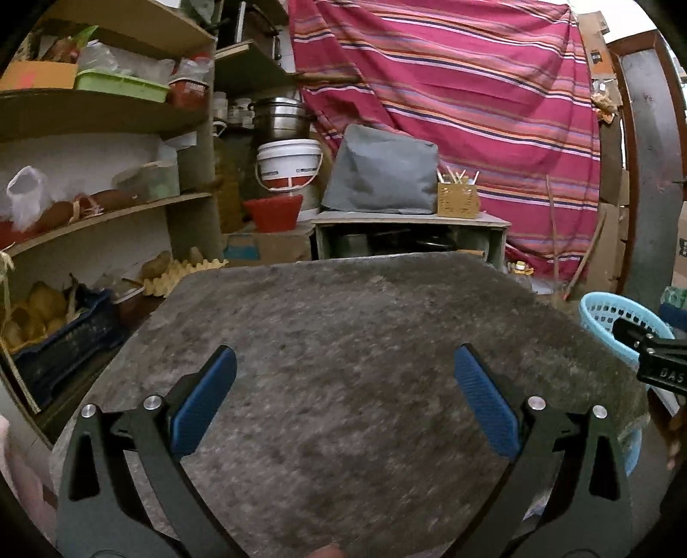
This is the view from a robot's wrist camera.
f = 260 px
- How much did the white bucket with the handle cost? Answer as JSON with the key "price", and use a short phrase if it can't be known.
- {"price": "can't tell from the photo"}
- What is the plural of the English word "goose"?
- The plural of "goose" is "geese".
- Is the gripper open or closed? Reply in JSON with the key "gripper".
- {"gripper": "open"}
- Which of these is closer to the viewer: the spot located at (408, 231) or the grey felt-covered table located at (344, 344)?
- the grey felt-covered table
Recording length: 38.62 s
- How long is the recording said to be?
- 38.62 s
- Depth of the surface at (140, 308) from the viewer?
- approximately 568 millimetres
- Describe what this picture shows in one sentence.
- A gripper with blue pads faces a bare, mottled grey surface in a cluttered storage room with loaded shelves on the left and a striped pinkish-red cloth hanging at the back.
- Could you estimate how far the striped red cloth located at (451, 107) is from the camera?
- approximately 1079 millimetres
